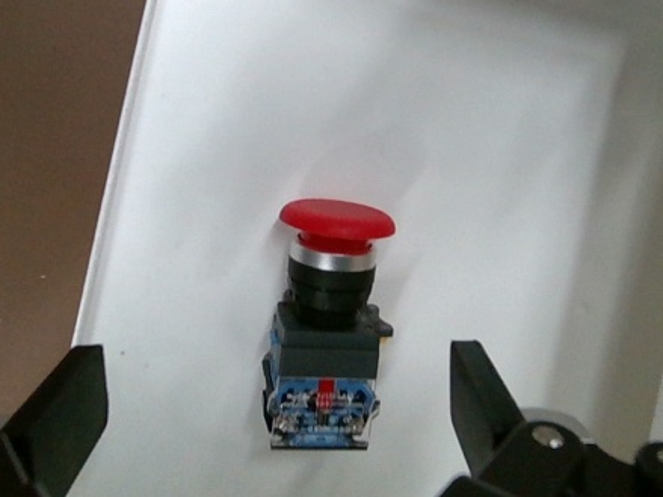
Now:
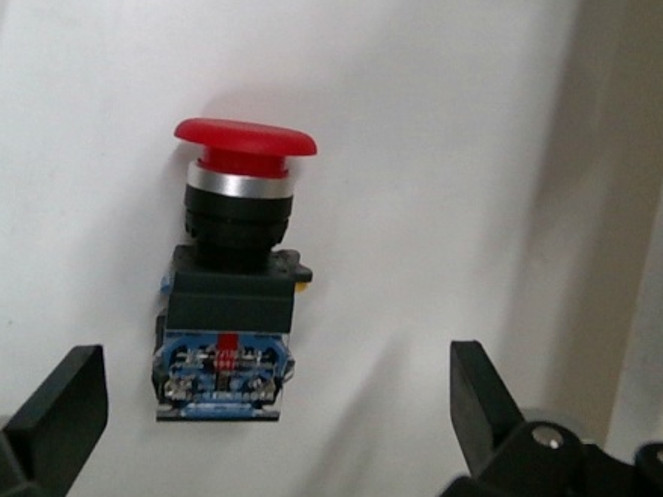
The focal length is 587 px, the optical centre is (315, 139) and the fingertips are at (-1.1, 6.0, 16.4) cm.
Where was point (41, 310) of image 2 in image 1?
[170, 355]
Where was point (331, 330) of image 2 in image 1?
[410, 375]
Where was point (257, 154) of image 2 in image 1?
[346, 238]
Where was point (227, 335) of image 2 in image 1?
[326, 381]
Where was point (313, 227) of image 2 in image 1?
[391, 285]
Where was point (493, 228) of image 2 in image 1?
[543, 283]
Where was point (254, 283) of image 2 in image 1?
[346, 338]
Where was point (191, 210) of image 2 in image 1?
[293, 278]
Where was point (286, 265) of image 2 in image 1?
[370, 320]
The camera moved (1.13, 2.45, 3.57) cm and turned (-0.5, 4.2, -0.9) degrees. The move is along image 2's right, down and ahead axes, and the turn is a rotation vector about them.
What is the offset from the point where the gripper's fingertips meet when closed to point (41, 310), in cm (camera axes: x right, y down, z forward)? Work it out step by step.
Same point in image 1: (170, 355)
Lens distortion: small
Corrected for the turn = (170, 355) rotated by (0.5, -4.2, 0.9) degrees = (121, 351)
Disparity in x = 121 - 41 = 80 px
Pixels from centre = 121 - 315 = -194 px
Depth = (focal length * move right - pixels from centre * move ahead) / disparity = (587 * 1.13 - (-194) * 3.57) / 80 = (663.31 - (-692.58)) / 80 = 1355.89 / 80 = 16.9 cm
Right of the camera = (x - centre x) * depth / focal length = (41 - 315) * 16.9 / 587 = -7.9 cm
Down from the camera = (y - centre y) * depth / focal length = (310 - 139) * 16.9 / 587 = 4.9 cm
Offset = (right, down, depth) - fingertips = (-7.9, 4.9, 16.9) - (-1.1, 6.0, 16.4) = (-6.8, -1.1, 0.5) cm
Would closing now pinch that exact spot? no
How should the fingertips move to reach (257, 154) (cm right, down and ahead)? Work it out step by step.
Same point in image 1: (346, 238)
Lens distortion: small
Corrected for the turn = (346, 238) rotated by (0.5, -4.2, 0.9) degrees = (301, 233)
Disparity in y = 233 - 154 = 79 px
Pixels from centre = 233 - 139 = 94 px
Depth = (focal length * move down - pixels from centre * move ahead) / disparity = (587 * 2.45 - 94 * 3.57) / 79 = (1438.15 - 335.58) / 79 = 1102.57 / 79 = 14.0 cm
Right of the camera = (x - centre x) * depth / focal length = (257 - 315) * 14.0 / 587 = -1.4 cm
Down from the camera = (y - centre y) * depth / focal length = (154 - 139) * 14.0 / 587 = 0.4 cm
Offset = (right, down, depth) - fingertips = (-1.4, 0.4, 14.0) - (-1.1, 6.0, 16.4) = (-0.3, -5.6, -2.4) cm
Would closing now pinch that exact spot? no
